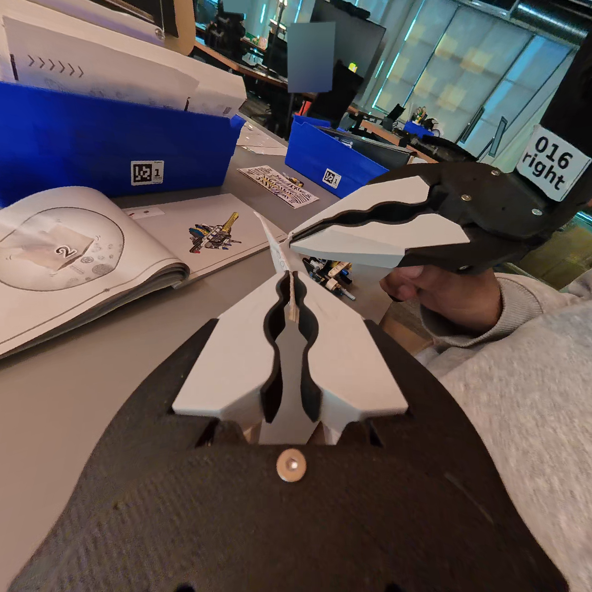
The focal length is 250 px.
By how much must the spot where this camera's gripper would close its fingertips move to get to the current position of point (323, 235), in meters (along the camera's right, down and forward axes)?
(0.016, -0.020, -0.010)

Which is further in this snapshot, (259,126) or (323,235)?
(259,126)

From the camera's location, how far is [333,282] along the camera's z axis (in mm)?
268

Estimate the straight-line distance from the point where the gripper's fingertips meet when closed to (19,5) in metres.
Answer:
0.28

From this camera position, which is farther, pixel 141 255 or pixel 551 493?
pixel 141 255

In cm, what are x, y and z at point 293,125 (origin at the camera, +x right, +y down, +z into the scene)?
(-0.5, -38.5, 56.2)

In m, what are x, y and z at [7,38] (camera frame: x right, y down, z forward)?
(-0.194, -0.173, 0.167)

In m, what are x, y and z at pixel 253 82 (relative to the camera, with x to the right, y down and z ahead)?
(-0.378, -1.889, 2.197)

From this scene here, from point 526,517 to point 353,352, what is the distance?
0.13m

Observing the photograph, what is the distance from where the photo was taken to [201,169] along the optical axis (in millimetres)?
359

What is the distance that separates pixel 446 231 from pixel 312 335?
0.355 ft

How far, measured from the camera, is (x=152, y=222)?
28.2 cm

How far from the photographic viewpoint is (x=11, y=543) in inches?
4.26

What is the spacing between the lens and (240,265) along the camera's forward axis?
294mm

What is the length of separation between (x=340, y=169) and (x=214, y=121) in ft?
1.06

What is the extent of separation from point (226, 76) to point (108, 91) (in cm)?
14.3

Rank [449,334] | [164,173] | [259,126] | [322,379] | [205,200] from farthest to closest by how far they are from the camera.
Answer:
1. [259,126]
2. [205,200]
3. [164,173]
4. [449,334]
5. [322,379]

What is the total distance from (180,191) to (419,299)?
1.121ft

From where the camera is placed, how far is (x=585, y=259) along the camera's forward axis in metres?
3.23

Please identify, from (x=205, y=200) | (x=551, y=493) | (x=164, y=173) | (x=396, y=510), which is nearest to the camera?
(x=396, y=510)

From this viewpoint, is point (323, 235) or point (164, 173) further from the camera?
point (164, 173)

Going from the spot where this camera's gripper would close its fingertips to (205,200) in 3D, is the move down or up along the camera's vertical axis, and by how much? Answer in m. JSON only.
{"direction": "up", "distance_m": 0.124}

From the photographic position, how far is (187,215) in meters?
0.32

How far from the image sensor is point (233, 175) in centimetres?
46.0

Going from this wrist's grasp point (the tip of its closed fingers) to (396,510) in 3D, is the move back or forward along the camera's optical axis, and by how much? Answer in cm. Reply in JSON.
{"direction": "back", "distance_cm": 10.8}

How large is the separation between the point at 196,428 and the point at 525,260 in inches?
185.03

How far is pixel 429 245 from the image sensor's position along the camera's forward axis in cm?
13.9
